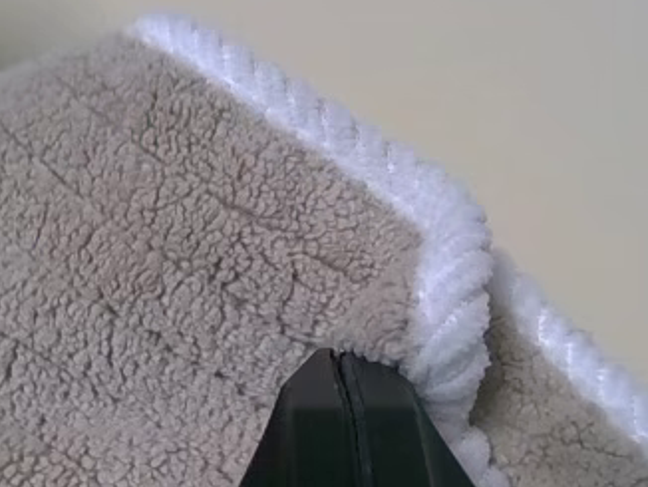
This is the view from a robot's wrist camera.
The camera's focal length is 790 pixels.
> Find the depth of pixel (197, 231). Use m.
0.129
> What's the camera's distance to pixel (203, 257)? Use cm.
12.6
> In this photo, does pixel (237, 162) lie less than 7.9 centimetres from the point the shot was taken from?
No.
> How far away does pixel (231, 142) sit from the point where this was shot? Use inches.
5.5
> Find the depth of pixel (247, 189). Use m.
0.133
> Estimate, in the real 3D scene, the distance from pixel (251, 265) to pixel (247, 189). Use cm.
1.4
